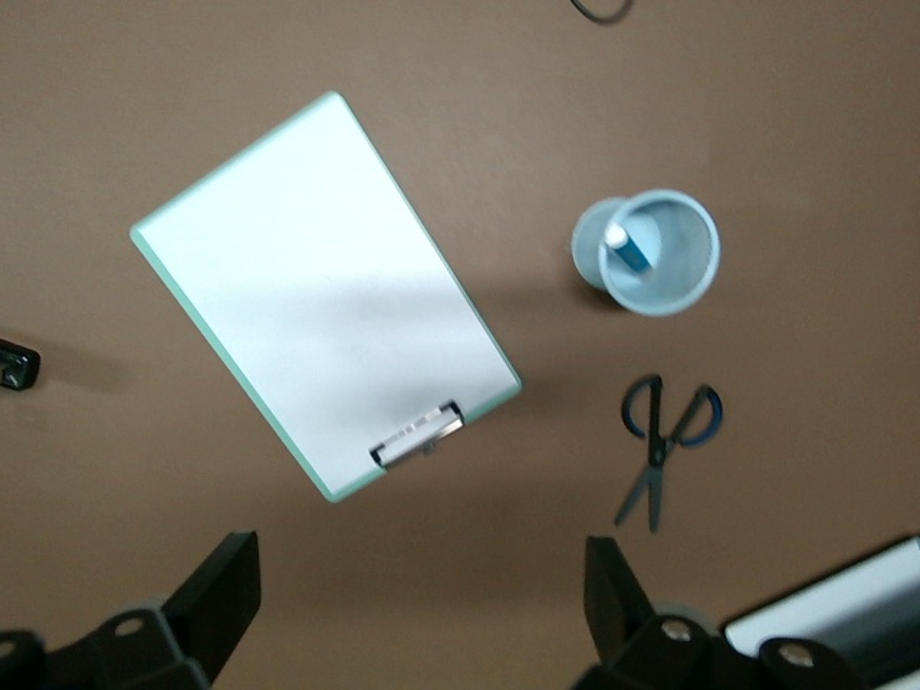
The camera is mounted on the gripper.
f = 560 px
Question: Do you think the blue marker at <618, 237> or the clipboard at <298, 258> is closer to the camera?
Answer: blue marker

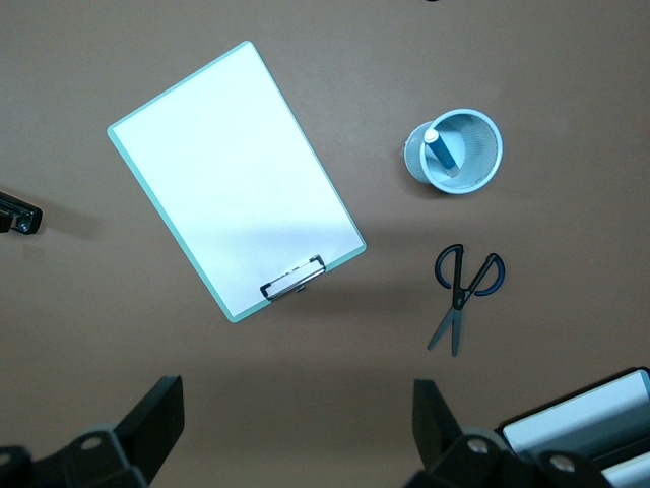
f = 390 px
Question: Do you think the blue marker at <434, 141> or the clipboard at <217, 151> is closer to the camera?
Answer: blue marker

